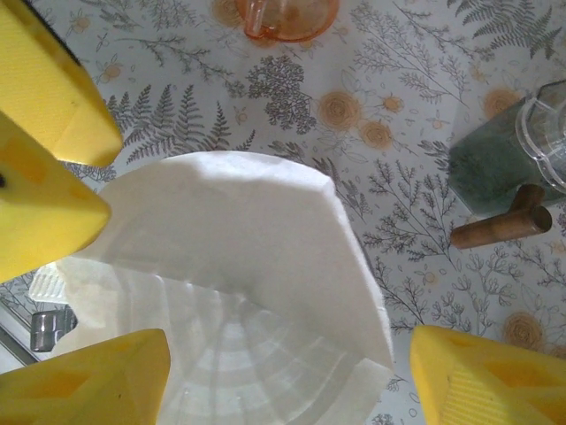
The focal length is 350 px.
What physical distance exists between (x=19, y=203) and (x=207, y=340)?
101 mm

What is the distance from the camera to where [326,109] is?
327 mm

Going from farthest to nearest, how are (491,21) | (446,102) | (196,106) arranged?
(491,21) > (446,102) > (196,106)

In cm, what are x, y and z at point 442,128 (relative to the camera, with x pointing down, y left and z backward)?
(-8.2, -15.4, -33.7)

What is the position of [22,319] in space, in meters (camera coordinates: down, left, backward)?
(0.082, 0.202, -0.262)

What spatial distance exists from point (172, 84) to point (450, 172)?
273 mm

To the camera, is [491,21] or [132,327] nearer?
[132,327]

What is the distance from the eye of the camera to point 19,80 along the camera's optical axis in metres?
0.114

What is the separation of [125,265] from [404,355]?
25.1 centimetres

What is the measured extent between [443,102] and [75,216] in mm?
351

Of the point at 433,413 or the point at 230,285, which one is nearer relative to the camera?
the point at 433,413

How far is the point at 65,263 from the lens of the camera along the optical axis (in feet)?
0.323

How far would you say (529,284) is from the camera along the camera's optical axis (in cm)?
31.3

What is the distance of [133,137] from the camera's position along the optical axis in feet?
0.989

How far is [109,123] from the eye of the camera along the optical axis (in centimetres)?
13.0

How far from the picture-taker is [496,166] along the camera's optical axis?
0.873ft

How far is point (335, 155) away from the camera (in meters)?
0.318

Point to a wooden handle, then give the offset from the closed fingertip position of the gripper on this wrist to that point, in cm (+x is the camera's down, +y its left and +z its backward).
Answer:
(495, 226), offset (-2.5, -15.2, -15.6)
